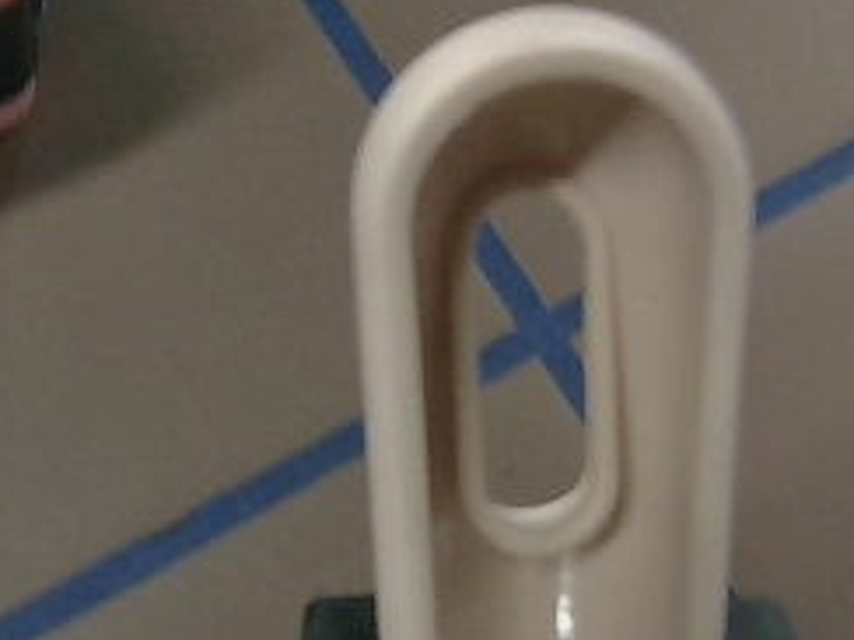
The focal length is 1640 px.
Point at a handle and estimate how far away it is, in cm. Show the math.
Position in the image: (551, 627)
Edge pixels: (376, 566), (726, 566)
Apparent size = 726 - 376 = 350 px
Actual size ≈ 2.9 cm
Distance from the camera = focal length × actual size / apparent size = 1640 × 2.9 / 350 = 13.6 cm
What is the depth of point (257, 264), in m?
0.434
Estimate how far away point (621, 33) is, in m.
0.123
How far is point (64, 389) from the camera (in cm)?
41.9
